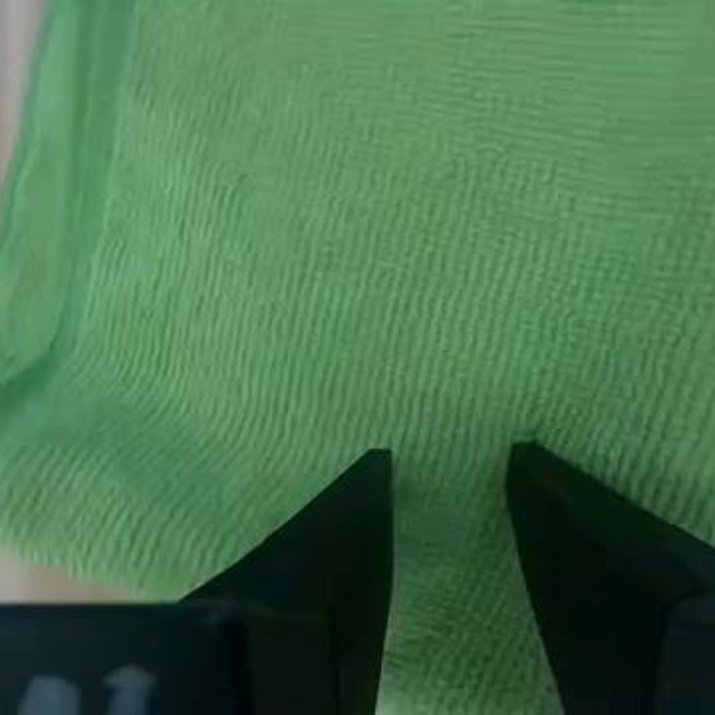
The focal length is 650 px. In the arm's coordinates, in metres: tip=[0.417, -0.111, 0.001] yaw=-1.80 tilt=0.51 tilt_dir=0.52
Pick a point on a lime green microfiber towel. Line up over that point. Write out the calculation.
Lime green microfiber towel: pixel (437, 229)
Going straight down, the gripper lands at: (450, 475)
Error right in the picture ≈ -0.002 m
Error up in the picture ≈ 0.042 m
Picture right, in the arm's axes = (cos(yaw), sin(yaw)) = (cos(-1.80), sin(-1.80)) = (-0.227, -0.974)
Picture up, in the arm's axes = (-sin(yaw), cos(yaw)) = (0.974, -0.227)
Move = error right * picture right + error up * picture up = -0.002 * (-0.227, -0.974) + 0.042 * (0.974, -0.227) = (0.041, -0.008) m
Target = tip + move = (0.417, -0.111) + (0.041, -0.008) = (0.458, -0.119) m
Length of the move = sqrt(0.041^2 + (-0.008)^2) = 0.042 m
Lined up already (within 0.02 m)? 0.042 >= 0.02, so no
